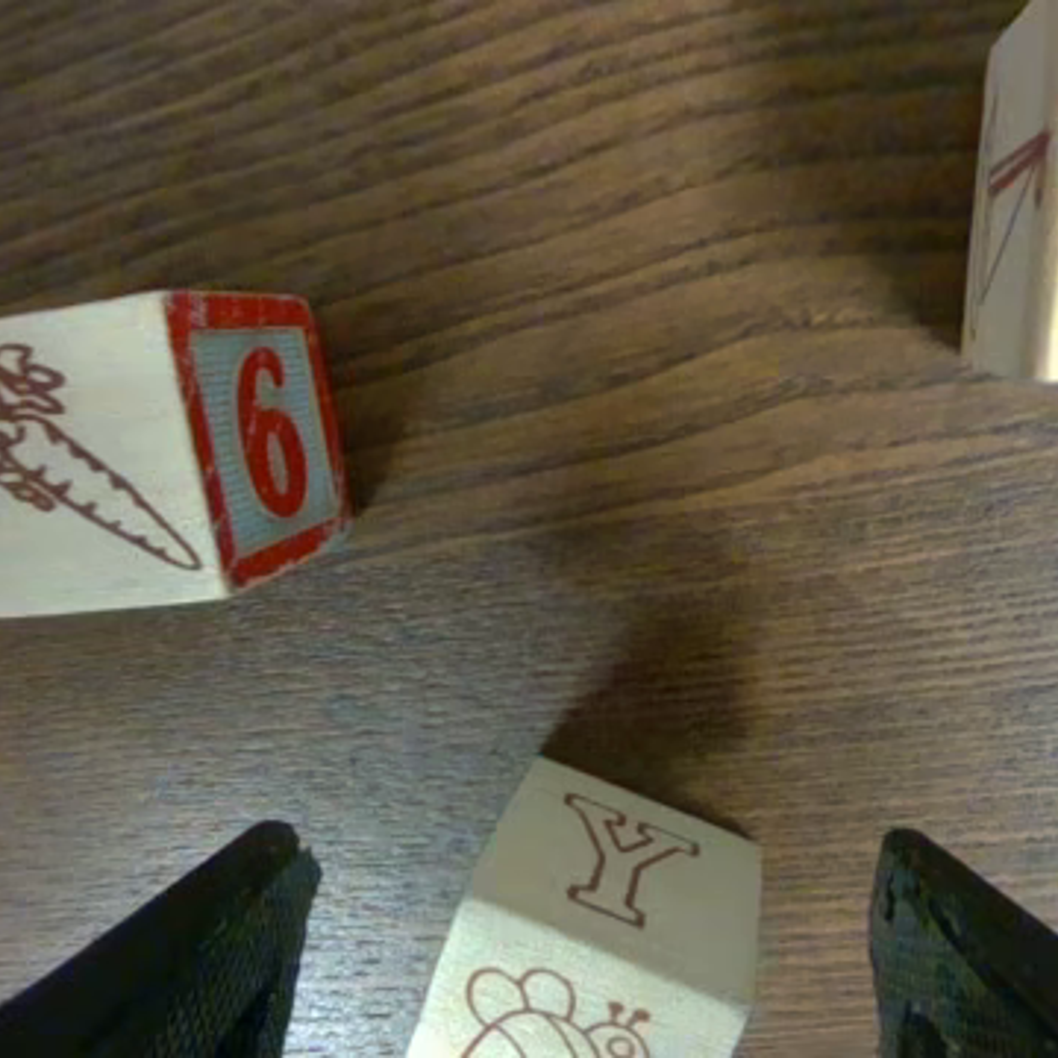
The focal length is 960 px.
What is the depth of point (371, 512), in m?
0.121
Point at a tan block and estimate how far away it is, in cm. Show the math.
Location: (601, 950)
Opposite edges: (464, 902), (748, 1009)
Size in the image = √((748 - 464)² + (1009 - 902)²) = 303 px
Actual size ≈ 2.9 cm
Distance from the camera = focal length · actual size / size in the image = 960 · 2.9 / 303 = 9.2 cm
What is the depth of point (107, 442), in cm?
9.1
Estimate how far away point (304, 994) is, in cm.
14.0
